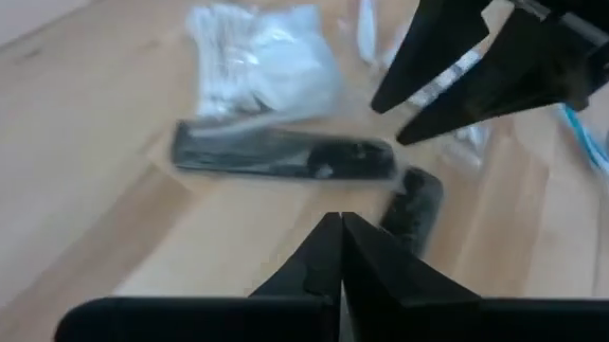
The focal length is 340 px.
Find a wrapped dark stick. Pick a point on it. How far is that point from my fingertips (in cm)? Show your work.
Where the fingertips would meet: at (345, 228), depth ≈ 11.0 cm
Wrapped dark stick: at (280, 156), depth ≈ 18.9 cm
Forward = object depth - fingertip depth = 18.9 - 11.0 = 7.9 cm
Right of the fingertips ≈ -2.9 cm
Down from the fingertips ≈ -2.6 cm
Distance = √(forward² + right² + down²) = √(7.9² + (-2.9)² + (-2.6)²) = 8.8 cm
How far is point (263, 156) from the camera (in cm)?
18.7
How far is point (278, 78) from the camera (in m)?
0.191
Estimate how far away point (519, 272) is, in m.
0.199
